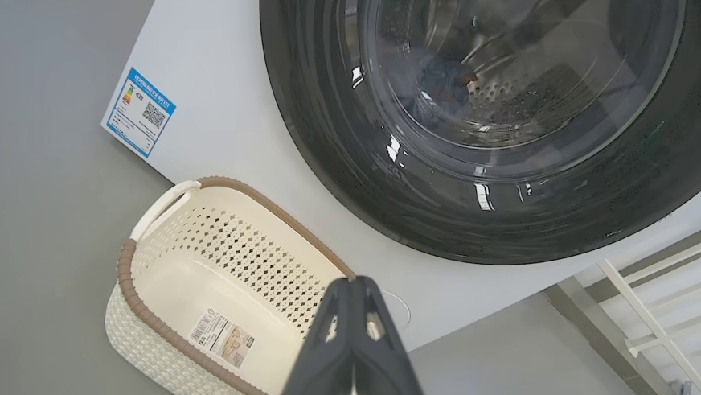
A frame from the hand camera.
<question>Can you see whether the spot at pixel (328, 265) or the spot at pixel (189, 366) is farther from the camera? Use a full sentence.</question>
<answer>Of the spot at pixel (328, 265) and the spot at pixel (189, 366), the camera is farther from the spot at pixel (328, 265).</answer>
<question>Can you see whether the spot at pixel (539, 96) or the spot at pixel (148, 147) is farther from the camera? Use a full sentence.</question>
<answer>Of the spot at pixel (539, 96) and the spot at pixel (148, 147), the camera is farther from the spot at pixel (148, 147).</answer>
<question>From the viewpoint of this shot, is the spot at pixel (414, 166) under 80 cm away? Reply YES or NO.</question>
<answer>YES</answer>
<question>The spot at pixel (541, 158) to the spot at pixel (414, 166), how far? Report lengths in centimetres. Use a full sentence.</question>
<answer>Going straight from the spot at pixel (541, 158) to the spot at pixel (414, 166) covers 13.9 cm.</answer>
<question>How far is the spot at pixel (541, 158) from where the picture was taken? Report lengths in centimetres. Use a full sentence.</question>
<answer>Measured from the camera, the spot at pixel (541, 158) is 42.8 cm away.</answer>
